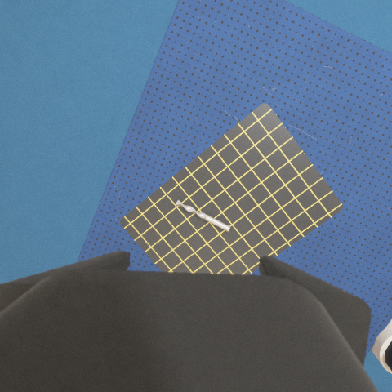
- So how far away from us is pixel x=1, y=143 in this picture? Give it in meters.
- 1.464 meters
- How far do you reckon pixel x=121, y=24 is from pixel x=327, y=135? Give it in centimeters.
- 126.3 centimeters
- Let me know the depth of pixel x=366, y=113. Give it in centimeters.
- 38.9 centimeters
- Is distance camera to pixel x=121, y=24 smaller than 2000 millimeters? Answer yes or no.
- yes
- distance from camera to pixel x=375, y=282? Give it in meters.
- 0.435 meters
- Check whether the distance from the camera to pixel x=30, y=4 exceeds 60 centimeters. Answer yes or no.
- yes
